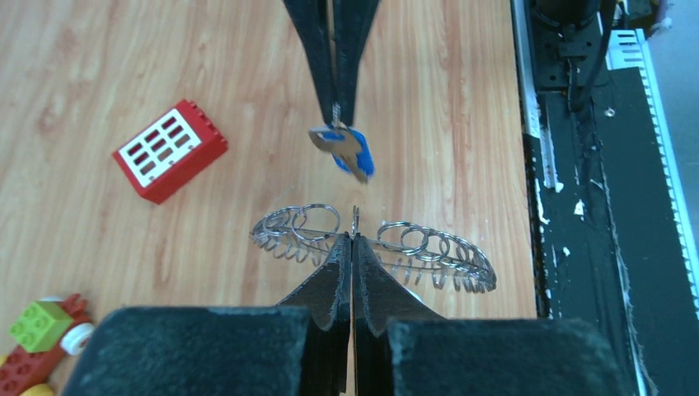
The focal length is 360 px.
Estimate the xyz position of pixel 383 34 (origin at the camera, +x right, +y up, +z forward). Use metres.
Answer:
(0.032, 0.194, 0.413)

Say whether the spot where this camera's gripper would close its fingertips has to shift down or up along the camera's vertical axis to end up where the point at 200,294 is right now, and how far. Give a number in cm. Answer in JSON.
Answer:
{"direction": "down", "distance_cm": 7.4}

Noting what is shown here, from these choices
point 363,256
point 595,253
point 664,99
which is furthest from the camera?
point 664,99

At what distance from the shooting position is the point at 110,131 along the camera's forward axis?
416mm

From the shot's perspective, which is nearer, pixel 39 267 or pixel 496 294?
pixel 496 294

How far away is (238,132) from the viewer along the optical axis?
0.396 m

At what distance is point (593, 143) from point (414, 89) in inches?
7.33

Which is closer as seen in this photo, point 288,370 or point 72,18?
point 288,370

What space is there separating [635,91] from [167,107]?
50.9cm

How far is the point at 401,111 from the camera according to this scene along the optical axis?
38.2cm

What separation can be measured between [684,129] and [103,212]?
604mm

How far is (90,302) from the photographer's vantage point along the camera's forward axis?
1.178ft

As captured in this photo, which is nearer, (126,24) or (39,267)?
(39,267)

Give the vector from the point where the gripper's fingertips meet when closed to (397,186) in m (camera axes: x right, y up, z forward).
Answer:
(0.043, 0.032, 0.209)

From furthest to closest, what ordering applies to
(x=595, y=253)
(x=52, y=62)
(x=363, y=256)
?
(x=52, y=62) → (x=595, y=253) → (x=363, y=256)

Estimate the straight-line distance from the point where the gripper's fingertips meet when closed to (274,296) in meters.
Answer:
0.219

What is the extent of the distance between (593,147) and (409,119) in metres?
0.182

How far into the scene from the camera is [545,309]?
1.034ft

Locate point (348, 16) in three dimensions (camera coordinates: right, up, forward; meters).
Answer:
(-0.003, 0.060, 0.116)

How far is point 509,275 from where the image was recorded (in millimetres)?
323

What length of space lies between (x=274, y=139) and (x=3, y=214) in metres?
0.322

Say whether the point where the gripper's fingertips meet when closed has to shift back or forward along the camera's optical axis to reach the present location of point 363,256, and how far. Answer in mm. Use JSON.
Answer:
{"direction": "back", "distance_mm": 31}

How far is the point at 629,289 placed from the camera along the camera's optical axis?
306 millimetres

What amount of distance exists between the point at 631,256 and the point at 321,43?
1.106 ft

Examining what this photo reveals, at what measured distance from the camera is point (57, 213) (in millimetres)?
393

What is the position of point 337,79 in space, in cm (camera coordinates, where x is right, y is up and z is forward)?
(-0.7, 4.6, 13.5)

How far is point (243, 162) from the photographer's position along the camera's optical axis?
1.264 feet
